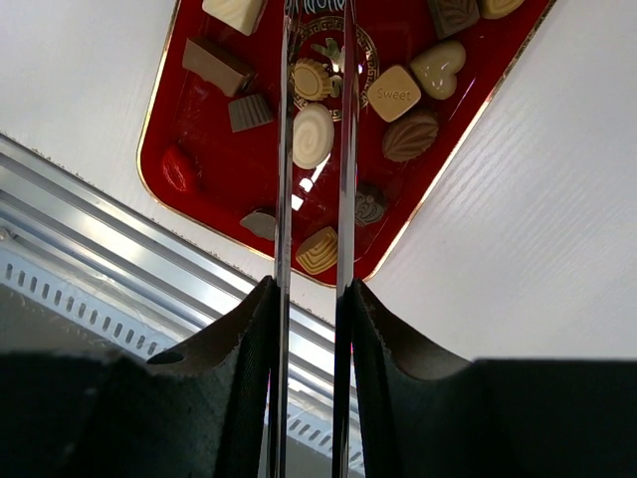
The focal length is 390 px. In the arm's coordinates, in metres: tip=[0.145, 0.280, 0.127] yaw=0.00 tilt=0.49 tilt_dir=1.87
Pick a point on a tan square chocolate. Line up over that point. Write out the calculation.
Tan square chocolate: pixel (394, 94)
Spot straight below the gripper: (343, 197)
Gap right in the image ≈ 0.027 m
Gap up in the image ≈ 0.064 m
Image right, in the arm's axes = (cos(yaw), sin(yaw)) = (cos(0.00), sin(0.00)) = (1.000, 0.000)
Image up, in the arm's axes = (-sin(yaw), cos(yaw)) = (0.000, 1.000)
Move = gap right × image right + gap up × image up = 0.027 × (1.000, 0.000) + 0.064 × (0.000, 1.000) = (0.027, 0.064) m
New position = tip + move = (0.145, 0.280) + (0.027, 0.064) = (0.172, 0.344) m
Length of the move = √(0.027² + 0.064²) = 0.069 m
Lined up to begin with (within 0.02 m)? 0.069 ≥ 0.02, so no
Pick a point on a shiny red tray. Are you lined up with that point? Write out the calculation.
Shiny red tray: pixel (226, 169)
Spot straight below the gripper: (343, 197)
Gap right in the image ≈ -0.076 m
Gap up in the image ≈ 0.015 m
Image right, in the arm's axes = (cos(yaw), sin(yaw)) = (cos(0.00), sin(0.00)) = (1.000, 0.000)
Image up, in the arm's axes = (-sin(yaw), cos(yaw)) = (0.000, 1.000)
Move = gap right × image right + gap up × image up = -0.076 × (1.000, 0.000) + 0.015 × (0.000, 1.000) = (-0.076, 0.015) m
New position = tip + move = (0.145, 0.280) + (-0.076, 0.015) = (0.069, 0.295) m
Length of the move = √((-0.076)² + 0.015²) = 0.077 m
Lined up (within 0.02 m)? 0.077 ≥ 0.02, so no
